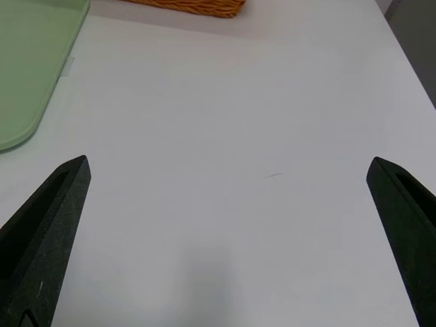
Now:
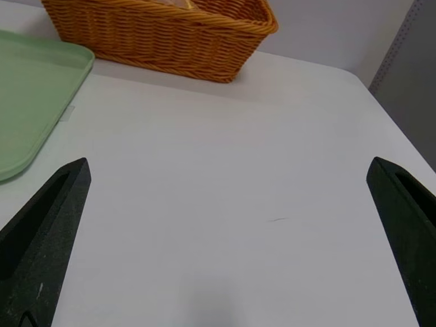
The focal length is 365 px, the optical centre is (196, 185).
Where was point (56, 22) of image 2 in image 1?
out of view
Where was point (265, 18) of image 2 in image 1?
out of view
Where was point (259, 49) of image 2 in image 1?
out of view
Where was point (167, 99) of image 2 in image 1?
[168, 43]
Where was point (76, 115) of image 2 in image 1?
[76, 69]
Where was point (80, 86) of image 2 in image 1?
[78, 32]
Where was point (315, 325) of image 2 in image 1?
[298, 277]
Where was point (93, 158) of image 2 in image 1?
[96, 117]
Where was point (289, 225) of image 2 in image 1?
[284, 181]
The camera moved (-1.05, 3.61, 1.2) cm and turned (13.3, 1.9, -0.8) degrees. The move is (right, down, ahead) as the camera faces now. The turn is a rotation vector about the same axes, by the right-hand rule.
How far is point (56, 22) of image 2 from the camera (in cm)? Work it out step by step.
Match in image 1: out of view, so can't triangulate
Depth by eye ≈ 42.6 cm
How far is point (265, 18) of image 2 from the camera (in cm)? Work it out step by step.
Match in image 1: out of view, so can't triangulate
Depth by eye ≈ 45.1 cm
